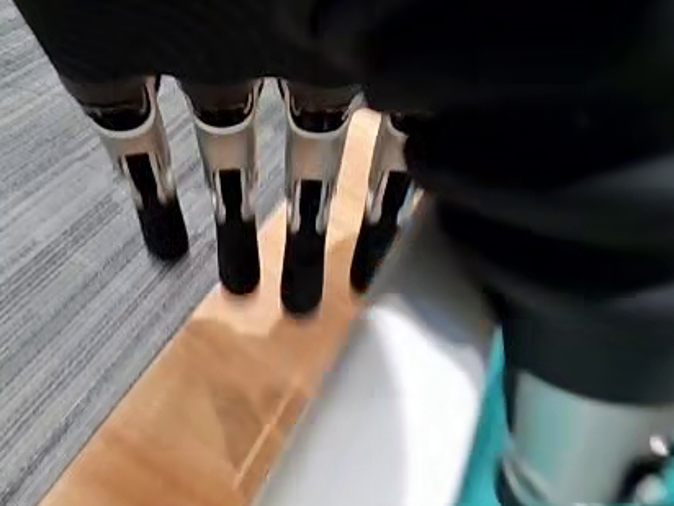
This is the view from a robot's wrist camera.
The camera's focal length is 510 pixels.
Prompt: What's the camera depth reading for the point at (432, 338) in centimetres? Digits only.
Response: 7.9

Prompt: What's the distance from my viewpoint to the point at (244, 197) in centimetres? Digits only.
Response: 15.8

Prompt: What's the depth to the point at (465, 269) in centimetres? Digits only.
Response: 8.3

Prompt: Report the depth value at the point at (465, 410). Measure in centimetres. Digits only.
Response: 7.5

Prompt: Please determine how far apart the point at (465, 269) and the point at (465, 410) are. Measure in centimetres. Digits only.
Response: 2.2

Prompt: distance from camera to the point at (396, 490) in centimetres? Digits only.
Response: 6.7

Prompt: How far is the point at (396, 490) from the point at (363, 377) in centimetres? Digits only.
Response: 1.6

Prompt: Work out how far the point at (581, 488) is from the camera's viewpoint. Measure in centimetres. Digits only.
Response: 7.6

